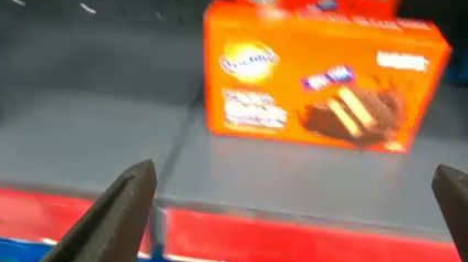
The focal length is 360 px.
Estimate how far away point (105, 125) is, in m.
0.332
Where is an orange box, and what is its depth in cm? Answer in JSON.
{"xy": [323, 79], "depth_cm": 28.7}
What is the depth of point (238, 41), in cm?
27.1
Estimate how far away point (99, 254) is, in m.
0.082
